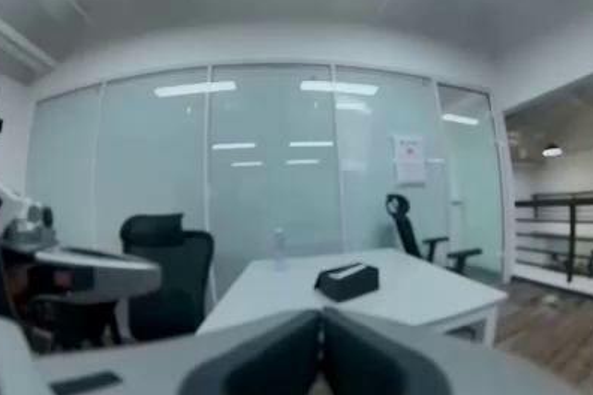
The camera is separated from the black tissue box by 31.0 inches.
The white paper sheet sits 78.0 inches from the camera.
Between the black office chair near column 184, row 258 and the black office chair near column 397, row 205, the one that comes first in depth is the black office chair near column 184, row 258.
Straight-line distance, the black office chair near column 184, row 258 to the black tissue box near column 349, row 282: 30.2 inches.
